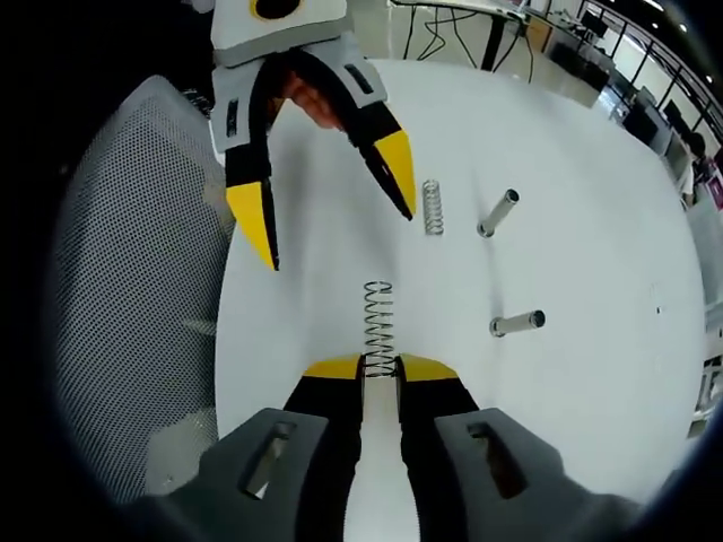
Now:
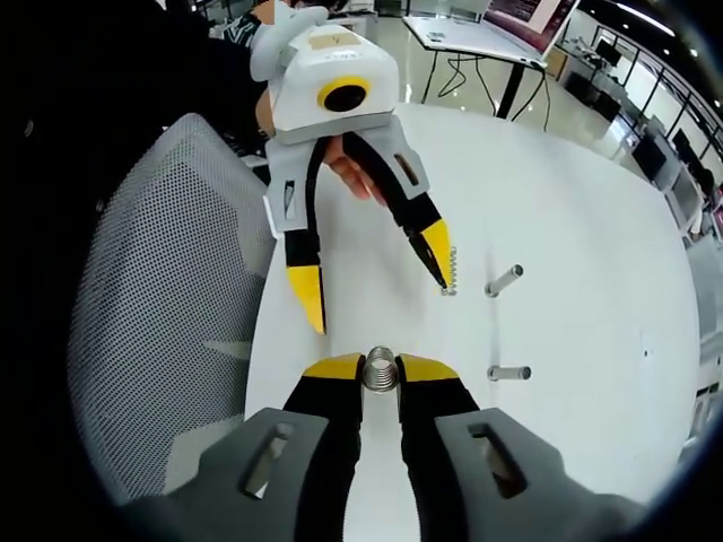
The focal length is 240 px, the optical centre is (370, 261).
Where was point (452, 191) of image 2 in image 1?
[432, 132]
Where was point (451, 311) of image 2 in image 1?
[437, 253]
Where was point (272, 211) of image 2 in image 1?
[214, 134]
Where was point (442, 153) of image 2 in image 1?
[419, 98]
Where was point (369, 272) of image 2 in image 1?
[343, 215]
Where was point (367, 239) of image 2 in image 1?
[340, 182]
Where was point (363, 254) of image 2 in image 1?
[335, 197]
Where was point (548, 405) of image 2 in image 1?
[561, 363]
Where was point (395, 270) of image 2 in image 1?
[372, 211]
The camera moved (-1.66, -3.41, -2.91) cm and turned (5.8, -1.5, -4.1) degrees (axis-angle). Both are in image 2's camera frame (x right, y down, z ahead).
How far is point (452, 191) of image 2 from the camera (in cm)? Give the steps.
Match in image 1: (432, 132)
Lens distortion: too large to triangulate
Estimated depth ≈ 31.1 cm
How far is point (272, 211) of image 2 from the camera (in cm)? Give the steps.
Match in image 1: (214, 134)
Lens distortion: too large to triangulate
Estimated depth ≈ 13.6 cm
